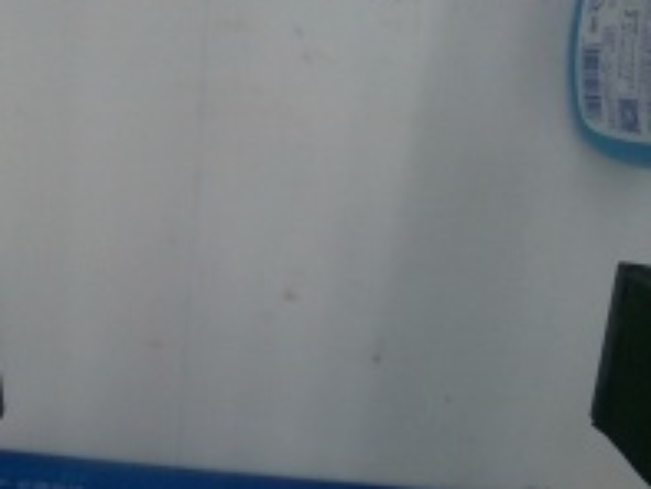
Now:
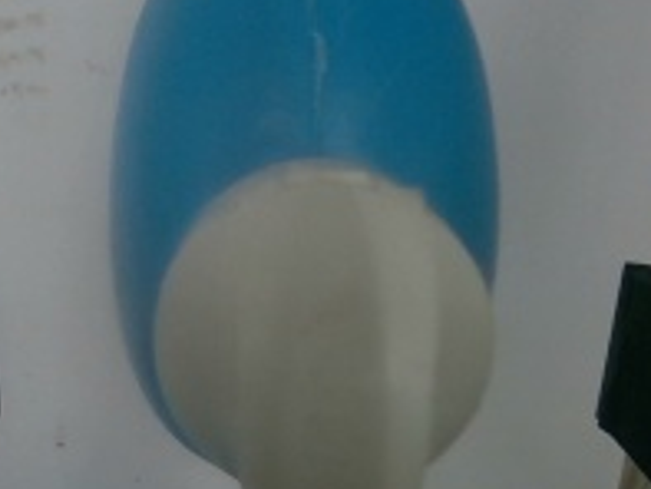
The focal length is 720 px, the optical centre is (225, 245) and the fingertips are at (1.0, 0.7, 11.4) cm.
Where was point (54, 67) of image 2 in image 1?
out of view
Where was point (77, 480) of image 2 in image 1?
[388, 397]
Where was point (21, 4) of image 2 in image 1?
out of view
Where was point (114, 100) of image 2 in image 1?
[487, 9]
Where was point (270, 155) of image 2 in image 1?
out of view
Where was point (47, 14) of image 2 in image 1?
out of view
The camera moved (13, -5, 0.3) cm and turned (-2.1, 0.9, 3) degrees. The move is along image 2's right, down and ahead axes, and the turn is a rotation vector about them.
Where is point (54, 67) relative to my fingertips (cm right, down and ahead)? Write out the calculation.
Same point in image 1: out of view, so can't triangulate
Depth by eye ~ 26.0 cm
Right of the camera = (x - centre x) * depth / focal length = (54 - 225) * 26.0 / 720 = -6.2 cm
Down from the camera = (y - centre y) * depth / focal length = (67 - 245) * 26.0 / 720 = -6.4 cm
From the fingertips = (right, down, depth) - fingertips = (-6.2, -6.4, 26.0) - (1.0, 0.7, 11.4) = (-7.2, -7.1, 14.6) cm
If I closed now, would that point be between the fingertips? no
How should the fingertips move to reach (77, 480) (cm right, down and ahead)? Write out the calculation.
Same point in image 1: (388, 397)
Lens distortion: small
Corrected for the turn = (388, 397) rotated by (2.1, -0.9, -3) degrees = (382, 361)
Shift in x = 382 - 77 = 305 px
Pixels from centre = 382 - 225 = 157 px
Depth = (focal length * move right - pixels from centre * move ahead) / shift = (720 * 13 - 157 * 0.3) / 305 = (9360 - 47.1) / 305 = 9312.9 / 305 = 30.5 cm
Right of the camera = (x - centre x) * depth / focal length = (77 - 225) * 30.5 / 720 = -6.3 cm
Down from the camera = (y - centre y) * depth / focal length = (480 - 245) * 30.5 / 720 = 10.0 cm
From the fingertips = (right, down, depth) - fingertips = (-6.3, 10.0, 30.5) - (1.0, 0.7, 11.4) = (-7.3, 9.3, 19.1) cm
If I closed now, would that point be between the fingertips? no
